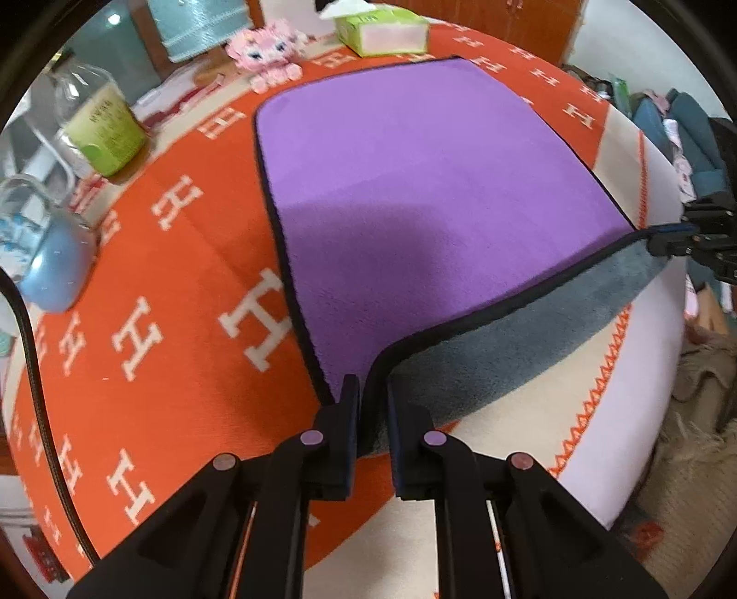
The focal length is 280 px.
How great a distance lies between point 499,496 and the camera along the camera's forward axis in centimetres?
6.2

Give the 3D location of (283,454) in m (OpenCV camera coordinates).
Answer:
(-0.024, 0.040, 0.070)

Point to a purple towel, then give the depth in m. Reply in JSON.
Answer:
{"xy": [414, 184], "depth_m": 0.176}

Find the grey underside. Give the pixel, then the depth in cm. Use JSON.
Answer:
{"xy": [529, 332], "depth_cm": 13.5}

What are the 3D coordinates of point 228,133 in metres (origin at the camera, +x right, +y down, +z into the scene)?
(-0.137, -0.176, 0.214)

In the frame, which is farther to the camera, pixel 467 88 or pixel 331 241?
pixel 467 88

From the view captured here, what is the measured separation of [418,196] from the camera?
6.79 inches

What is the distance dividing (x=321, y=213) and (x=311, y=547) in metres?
0.200

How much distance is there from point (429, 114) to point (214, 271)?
0.710 ft

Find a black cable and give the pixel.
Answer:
[41, 406]

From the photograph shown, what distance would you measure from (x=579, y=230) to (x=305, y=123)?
0.789ft

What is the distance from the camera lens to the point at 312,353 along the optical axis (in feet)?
0.475

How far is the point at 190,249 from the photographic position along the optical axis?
0.172 m

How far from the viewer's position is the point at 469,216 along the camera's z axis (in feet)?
0.548

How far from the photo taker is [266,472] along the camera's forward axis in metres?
0.063

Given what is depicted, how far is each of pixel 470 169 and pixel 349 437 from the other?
19.2cm

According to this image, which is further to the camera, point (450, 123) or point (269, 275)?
point (450, 123)

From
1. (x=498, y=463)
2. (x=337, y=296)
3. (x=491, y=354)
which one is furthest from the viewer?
(x=337, y=296)

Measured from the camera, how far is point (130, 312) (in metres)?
0.160

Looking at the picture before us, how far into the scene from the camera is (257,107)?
22.7 centimetres
